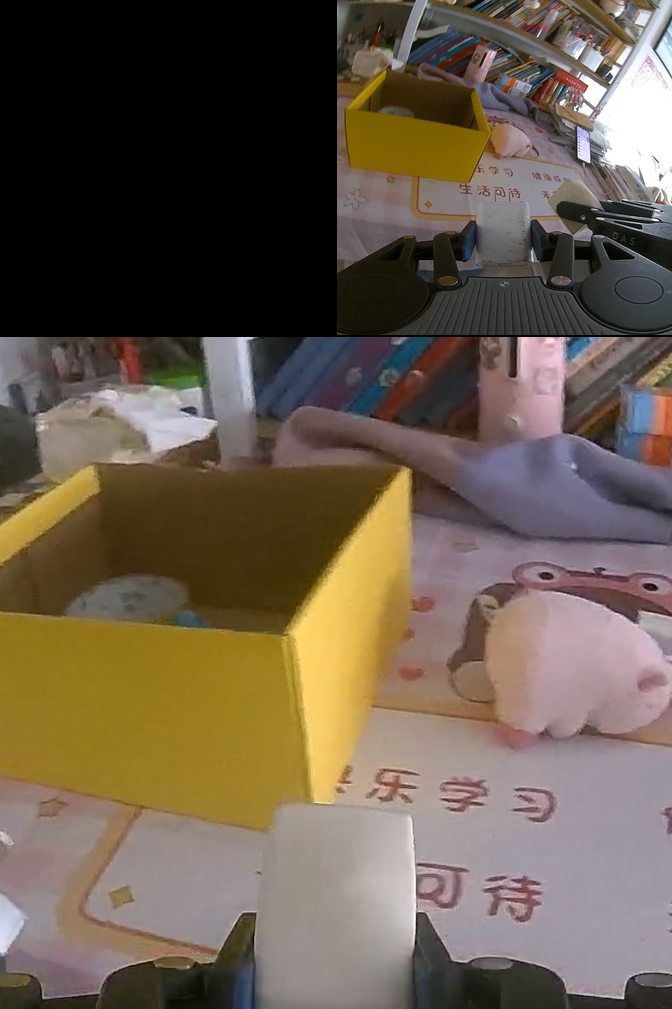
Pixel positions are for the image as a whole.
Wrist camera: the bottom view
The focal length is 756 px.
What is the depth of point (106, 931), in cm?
33.7
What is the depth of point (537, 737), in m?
0.423
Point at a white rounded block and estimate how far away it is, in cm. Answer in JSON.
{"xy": [337, 948], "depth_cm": 11.3}
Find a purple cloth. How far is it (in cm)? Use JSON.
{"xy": [576, 483], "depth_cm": 60.0}
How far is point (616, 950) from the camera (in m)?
0.310
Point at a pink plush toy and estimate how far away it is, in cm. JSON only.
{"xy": [576, 674], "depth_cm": 38.7}
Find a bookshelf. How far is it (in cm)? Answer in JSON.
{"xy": [658, 355], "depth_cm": 63.8}
